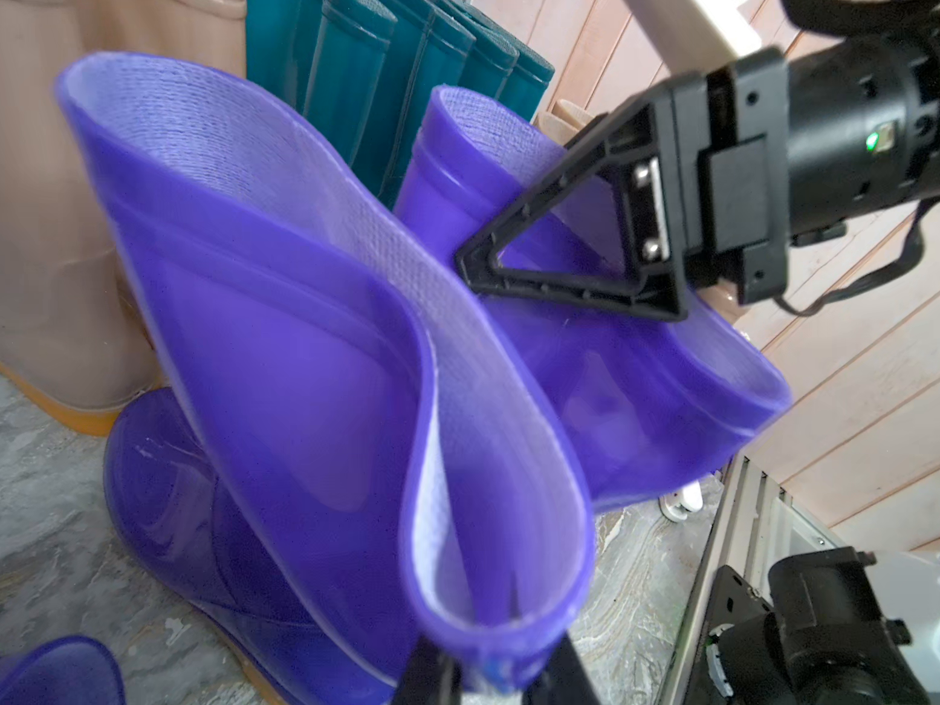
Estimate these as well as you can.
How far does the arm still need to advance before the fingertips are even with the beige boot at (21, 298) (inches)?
5.7 inches
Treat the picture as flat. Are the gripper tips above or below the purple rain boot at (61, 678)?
above
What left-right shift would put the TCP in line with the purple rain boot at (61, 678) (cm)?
left: 11.5 centimetres
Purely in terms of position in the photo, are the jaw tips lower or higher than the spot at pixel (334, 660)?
higher
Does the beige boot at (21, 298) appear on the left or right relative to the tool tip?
left
